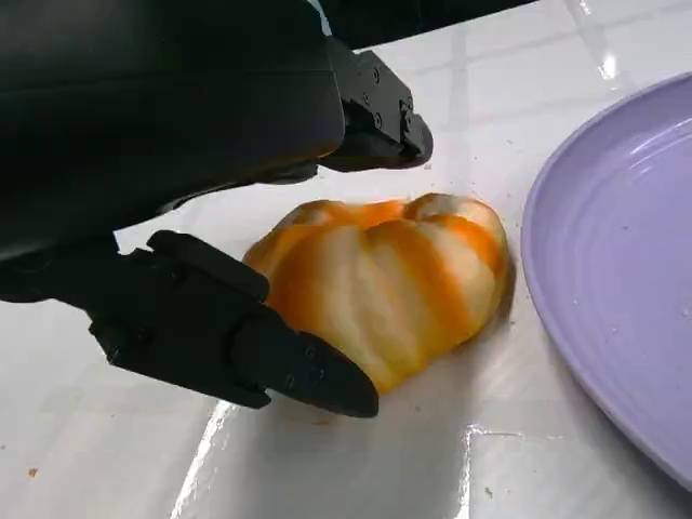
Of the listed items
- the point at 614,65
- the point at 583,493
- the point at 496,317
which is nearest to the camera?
the point at 583,493

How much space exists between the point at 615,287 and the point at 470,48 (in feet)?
0.836

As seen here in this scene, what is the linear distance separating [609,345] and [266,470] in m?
0.124

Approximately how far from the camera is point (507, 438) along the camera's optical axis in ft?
0.430

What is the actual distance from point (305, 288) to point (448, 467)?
0.072 meters

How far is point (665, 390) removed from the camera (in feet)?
0.408

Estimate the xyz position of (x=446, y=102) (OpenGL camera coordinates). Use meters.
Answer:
(0.064, 0.108, -0.288)

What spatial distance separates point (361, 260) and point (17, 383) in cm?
22.1

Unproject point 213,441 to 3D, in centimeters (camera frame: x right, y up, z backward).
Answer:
(-5.4, -7.1, -16.6)

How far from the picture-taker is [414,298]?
138 millimetres

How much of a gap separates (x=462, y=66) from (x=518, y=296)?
22.0 centimetres

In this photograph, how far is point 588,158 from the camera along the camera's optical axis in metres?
0.179

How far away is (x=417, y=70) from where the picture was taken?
13.27 inches

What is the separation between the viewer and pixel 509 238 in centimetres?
18.7

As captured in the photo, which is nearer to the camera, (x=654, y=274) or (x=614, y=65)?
(x=654, y=274)

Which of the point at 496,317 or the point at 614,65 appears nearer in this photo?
the point at 496,317

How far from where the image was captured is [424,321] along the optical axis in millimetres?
139

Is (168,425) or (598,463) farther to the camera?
(168,425)

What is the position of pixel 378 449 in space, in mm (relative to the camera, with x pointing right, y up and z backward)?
(9, -64, -143)

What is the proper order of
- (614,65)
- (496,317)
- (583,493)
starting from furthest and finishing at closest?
(614,65), (496,317), (583,493)

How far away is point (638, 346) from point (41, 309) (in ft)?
1.083

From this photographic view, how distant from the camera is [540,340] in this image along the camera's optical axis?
15.1cm

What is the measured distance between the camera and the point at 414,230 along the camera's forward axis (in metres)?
0.144
